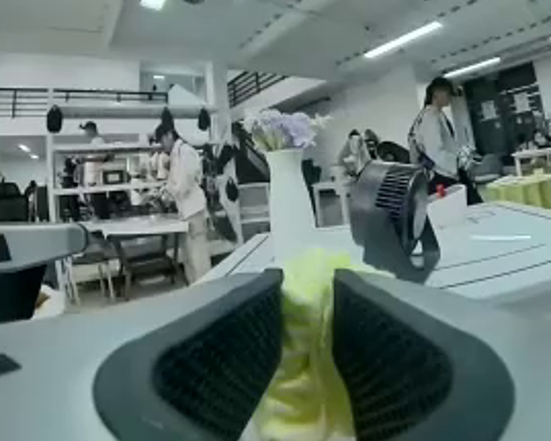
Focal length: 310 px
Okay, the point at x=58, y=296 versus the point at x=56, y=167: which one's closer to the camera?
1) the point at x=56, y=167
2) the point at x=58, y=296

2)

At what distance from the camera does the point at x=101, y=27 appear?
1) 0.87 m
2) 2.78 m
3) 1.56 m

2)

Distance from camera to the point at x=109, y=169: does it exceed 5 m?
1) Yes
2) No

2)

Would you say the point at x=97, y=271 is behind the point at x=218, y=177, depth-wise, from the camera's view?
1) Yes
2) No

2)

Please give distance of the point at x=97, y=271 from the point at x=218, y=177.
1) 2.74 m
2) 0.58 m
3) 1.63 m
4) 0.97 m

3)

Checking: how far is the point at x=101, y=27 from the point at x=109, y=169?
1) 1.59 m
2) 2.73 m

1)

